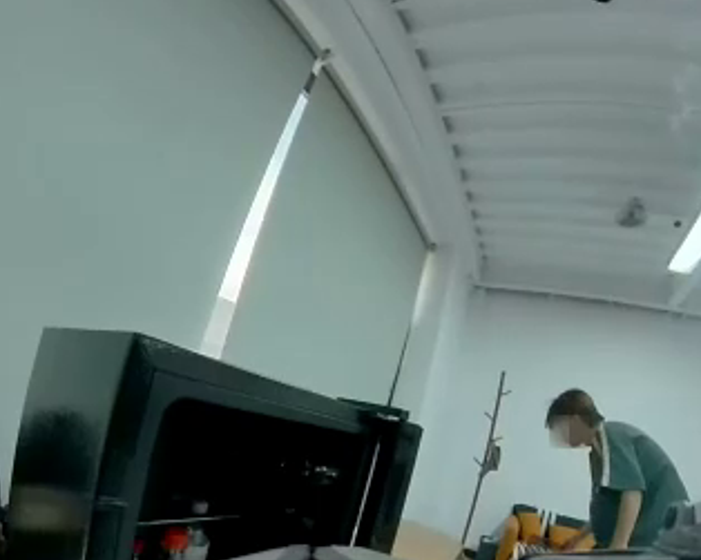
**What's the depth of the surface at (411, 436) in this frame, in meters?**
0.43 m

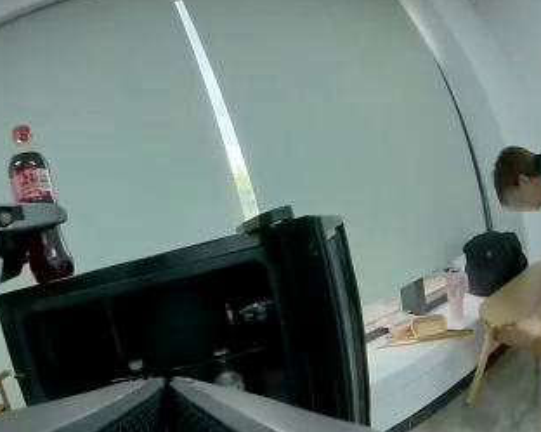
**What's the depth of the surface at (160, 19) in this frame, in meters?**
1.13 m

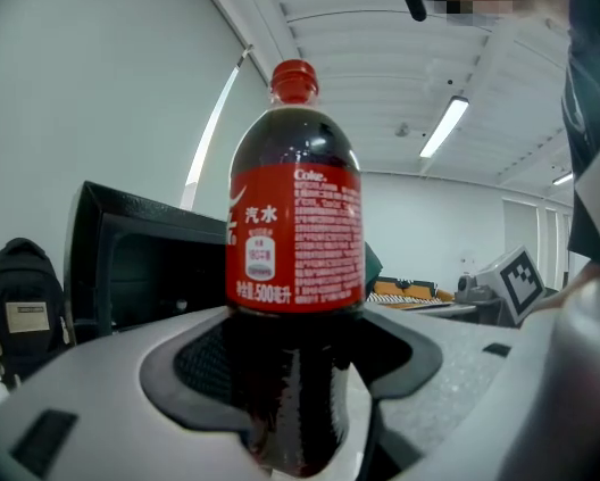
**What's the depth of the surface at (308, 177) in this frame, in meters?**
0.07 m

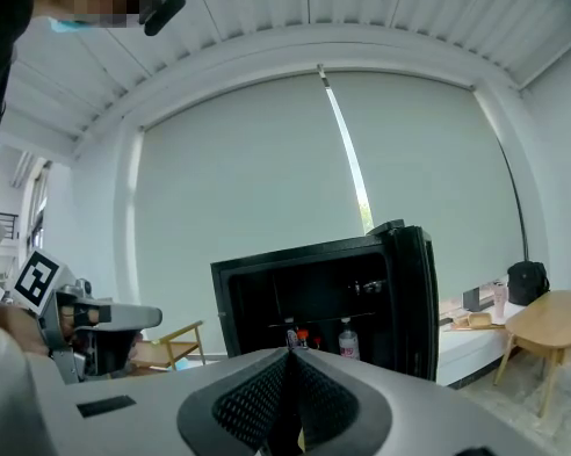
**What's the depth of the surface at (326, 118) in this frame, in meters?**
1.22 m

